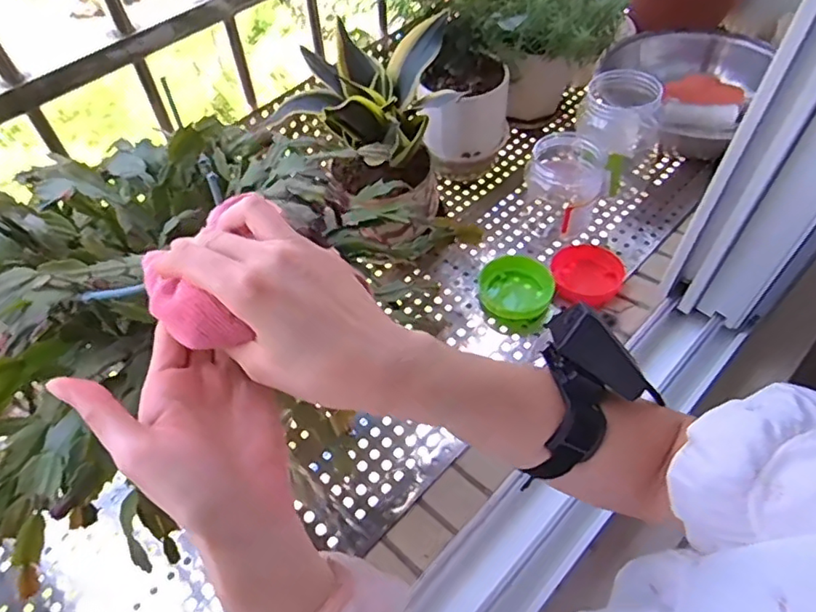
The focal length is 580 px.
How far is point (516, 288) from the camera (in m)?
0.715
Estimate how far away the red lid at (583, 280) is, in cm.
73.0
